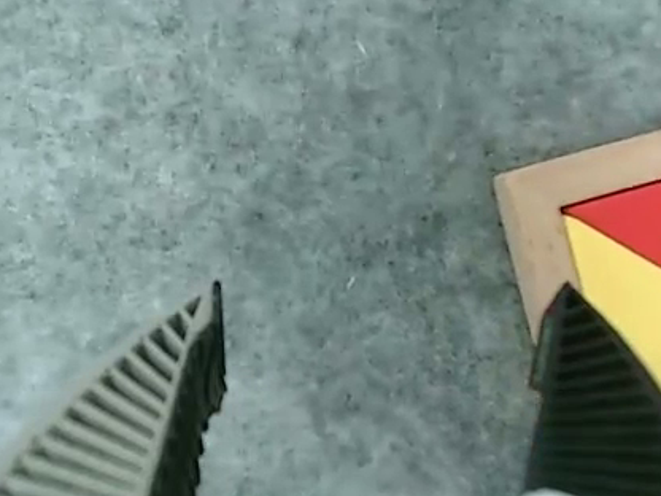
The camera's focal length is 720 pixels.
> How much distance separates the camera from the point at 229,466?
5.8 inches.
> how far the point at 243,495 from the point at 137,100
3.2 inches.
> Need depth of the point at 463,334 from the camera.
6.0 inches.
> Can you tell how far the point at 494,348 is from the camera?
6.0 inches.
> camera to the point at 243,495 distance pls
5.9 inches.
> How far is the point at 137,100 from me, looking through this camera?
5.5 inches.
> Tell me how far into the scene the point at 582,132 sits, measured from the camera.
6.0 inches.
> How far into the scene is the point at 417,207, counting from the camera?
5.9 inches.
